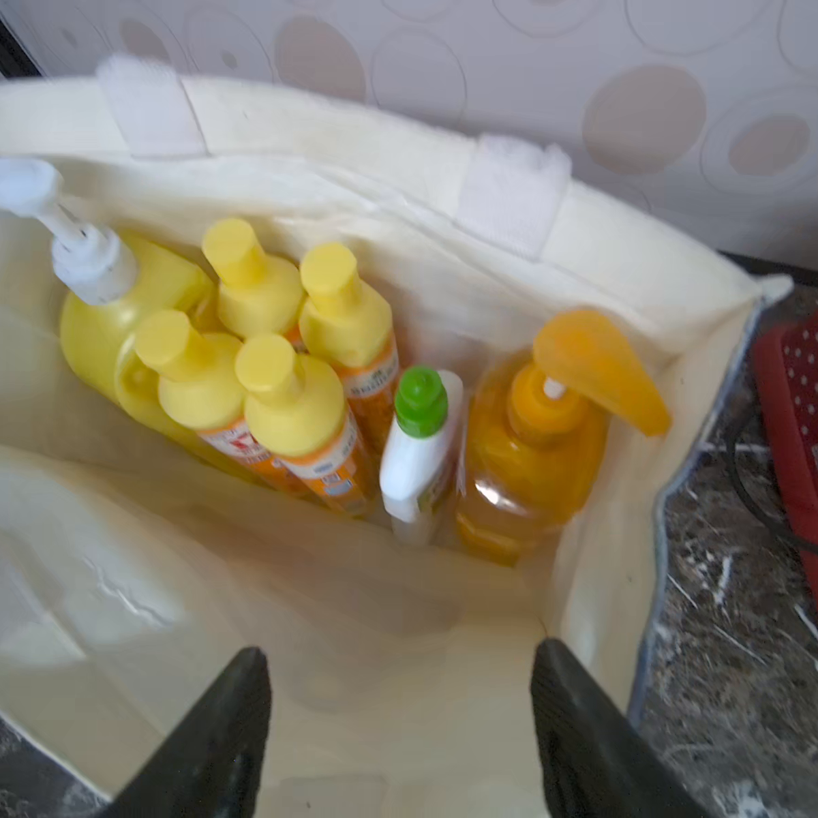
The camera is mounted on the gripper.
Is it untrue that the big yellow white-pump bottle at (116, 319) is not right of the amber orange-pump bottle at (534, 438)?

No.

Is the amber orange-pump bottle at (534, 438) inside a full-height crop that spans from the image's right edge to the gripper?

Yes.

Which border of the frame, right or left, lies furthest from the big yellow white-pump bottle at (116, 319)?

Right.

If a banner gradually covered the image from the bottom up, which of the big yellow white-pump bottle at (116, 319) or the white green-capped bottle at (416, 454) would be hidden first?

The white green-capped bottle.

